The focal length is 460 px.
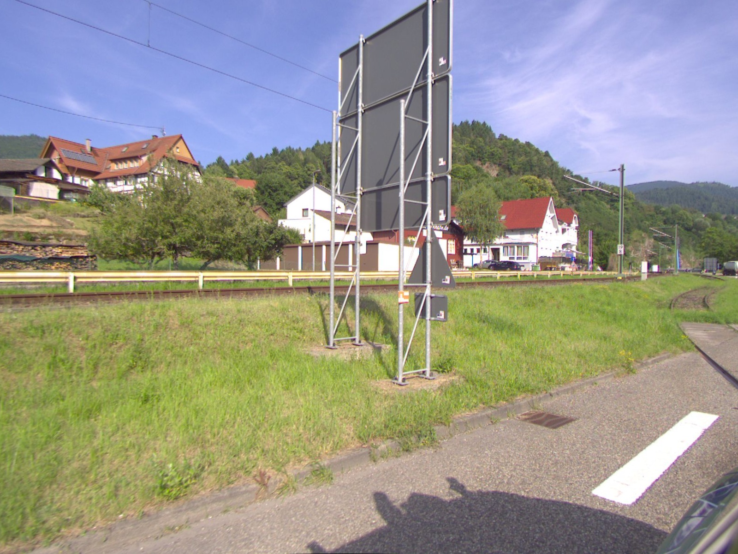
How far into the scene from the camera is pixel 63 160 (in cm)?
5990

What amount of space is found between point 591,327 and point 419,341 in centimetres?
478

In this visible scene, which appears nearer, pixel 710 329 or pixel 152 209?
pixel 710 329

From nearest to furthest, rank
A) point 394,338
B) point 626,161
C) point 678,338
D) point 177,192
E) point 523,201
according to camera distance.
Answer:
point 394,338 < point 678,338 < point 177,192 < point 626,161 < point 523,201

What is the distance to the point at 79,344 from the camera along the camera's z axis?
196 inches

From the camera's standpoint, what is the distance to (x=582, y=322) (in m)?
11.1

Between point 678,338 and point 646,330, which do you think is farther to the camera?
point 646,330

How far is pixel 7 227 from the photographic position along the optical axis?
30004mm

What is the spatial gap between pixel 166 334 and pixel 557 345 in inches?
246

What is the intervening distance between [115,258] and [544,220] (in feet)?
198

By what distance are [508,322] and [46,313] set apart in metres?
7.87

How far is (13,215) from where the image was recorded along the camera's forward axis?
34055 mm

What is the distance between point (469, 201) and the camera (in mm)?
58691

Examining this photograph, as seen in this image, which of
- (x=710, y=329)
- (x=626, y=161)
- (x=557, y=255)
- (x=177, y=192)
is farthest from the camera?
(x=557, y=255)

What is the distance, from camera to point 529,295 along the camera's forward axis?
13959mm

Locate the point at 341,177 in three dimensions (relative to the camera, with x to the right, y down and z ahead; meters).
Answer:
(-0.40, -1.38, 6.59)

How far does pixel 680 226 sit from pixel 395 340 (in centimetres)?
7935

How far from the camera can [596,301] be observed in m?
16.3

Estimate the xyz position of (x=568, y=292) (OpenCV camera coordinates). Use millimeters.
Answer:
(7090, 509, 16769)

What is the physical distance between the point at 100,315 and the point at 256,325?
203cm

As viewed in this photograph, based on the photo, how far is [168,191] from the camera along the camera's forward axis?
23038mm

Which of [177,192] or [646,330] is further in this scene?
[177,192]

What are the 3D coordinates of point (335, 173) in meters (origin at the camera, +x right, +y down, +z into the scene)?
(-0.49, -1.45, 6.62)
